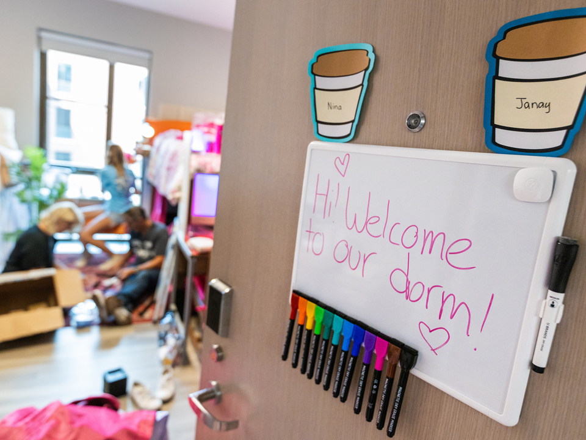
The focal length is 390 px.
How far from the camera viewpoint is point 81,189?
4.45m

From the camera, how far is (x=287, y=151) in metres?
0.63

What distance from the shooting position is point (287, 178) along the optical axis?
2.09ft

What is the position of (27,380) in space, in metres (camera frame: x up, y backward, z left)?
(-0.81, -1.93, 1.34)

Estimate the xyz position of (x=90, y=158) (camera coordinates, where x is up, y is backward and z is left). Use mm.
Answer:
(714, -4483, 2365)

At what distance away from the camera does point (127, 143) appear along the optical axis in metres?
4.58

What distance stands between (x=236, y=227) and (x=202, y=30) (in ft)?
15.4

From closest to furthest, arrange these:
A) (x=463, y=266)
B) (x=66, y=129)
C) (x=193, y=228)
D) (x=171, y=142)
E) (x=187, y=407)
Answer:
(x=463, y=266), (x=187, y=407), (x=193, y=228), (x=171, y=142), (x=66, y=129)

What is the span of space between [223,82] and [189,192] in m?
2.95

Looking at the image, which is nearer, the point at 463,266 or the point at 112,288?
the point at 463,266

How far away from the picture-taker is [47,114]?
4209 millimetres

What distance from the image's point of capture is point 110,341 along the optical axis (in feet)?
7.76

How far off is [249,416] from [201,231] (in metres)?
1.92

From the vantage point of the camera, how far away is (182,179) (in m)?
2.52

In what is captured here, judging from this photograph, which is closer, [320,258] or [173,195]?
[320,258]

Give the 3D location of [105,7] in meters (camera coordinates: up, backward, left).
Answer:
(2.33, -4.23, 2.06)

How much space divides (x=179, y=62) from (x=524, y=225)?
4.95 m

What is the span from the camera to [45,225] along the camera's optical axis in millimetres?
2629

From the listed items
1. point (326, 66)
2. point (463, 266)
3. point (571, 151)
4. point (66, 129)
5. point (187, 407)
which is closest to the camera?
point (571, 151)

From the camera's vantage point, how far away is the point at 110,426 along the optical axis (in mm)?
1182

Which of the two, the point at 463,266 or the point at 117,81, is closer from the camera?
the point at 463,266

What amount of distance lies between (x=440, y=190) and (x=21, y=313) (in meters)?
2.47

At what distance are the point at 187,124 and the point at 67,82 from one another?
57.4 inches
